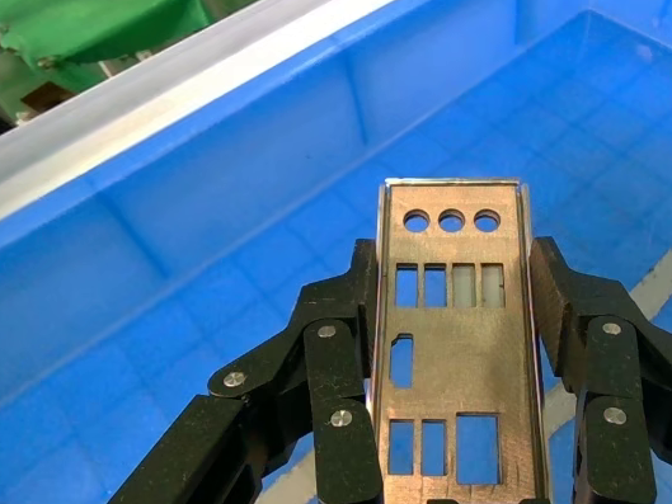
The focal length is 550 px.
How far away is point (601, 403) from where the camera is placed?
9.1 centimetres

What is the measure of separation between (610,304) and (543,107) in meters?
0.217

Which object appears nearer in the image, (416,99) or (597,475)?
(597,475)

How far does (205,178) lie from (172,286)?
0.059m

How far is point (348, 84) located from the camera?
0.877 feet

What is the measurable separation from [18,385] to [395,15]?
0.777 feet

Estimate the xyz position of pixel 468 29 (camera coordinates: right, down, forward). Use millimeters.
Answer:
(73, -122, 294)

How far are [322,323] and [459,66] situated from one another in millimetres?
233

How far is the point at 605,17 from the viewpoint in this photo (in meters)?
0.344

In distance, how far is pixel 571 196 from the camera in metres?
0.269

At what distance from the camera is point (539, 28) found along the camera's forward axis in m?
0.333

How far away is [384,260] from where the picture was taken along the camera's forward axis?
170 millimetres

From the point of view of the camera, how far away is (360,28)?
256mm

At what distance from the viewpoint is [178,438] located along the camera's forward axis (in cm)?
9.5

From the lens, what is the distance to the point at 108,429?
0.245 m

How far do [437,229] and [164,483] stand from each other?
0.112 m

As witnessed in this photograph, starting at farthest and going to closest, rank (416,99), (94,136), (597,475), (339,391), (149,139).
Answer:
(94,136) → (416,99) → (149,139) → (339,391) → (597,475)

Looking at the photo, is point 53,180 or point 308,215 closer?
point 308,215

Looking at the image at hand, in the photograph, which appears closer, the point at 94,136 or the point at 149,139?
the point at 149,139

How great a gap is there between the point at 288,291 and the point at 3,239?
0.367 feet

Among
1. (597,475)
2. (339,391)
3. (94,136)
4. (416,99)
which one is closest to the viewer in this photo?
(597,475)

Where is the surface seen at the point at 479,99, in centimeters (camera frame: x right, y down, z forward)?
(8.5, -9.1, 31.8)

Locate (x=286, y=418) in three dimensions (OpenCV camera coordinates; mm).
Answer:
(-10, 34, 115)
